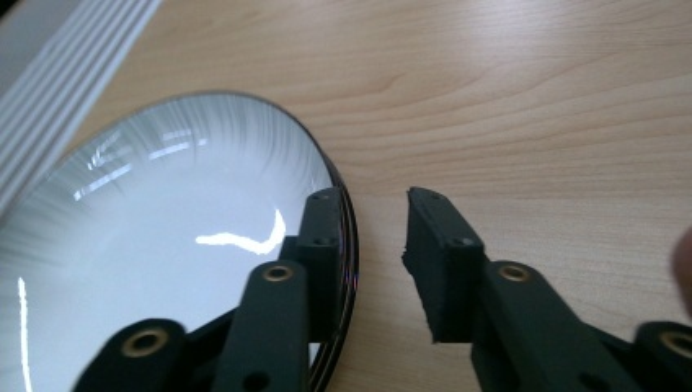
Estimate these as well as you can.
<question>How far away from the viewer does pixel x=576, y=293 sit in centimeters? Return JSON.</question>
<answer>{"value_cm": 13.3}</answer>
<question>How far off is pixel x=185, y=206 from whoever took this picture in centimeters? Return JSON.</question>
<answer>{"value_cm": 18.9}</answer>
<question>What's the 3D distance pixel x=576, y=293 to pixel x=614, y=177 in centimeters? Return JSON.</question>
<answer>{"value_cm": 5.5}</answer>
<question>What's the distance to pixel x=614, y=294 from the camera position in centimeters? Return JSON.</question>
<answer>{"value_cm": 13.0}</answer>
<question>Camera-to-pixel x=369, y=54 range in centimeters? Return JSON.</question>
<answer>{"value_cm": 23.5}</answer>
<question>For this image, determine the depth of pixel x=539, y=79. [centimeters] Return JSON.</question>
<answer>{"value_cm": 18.5}</answer>
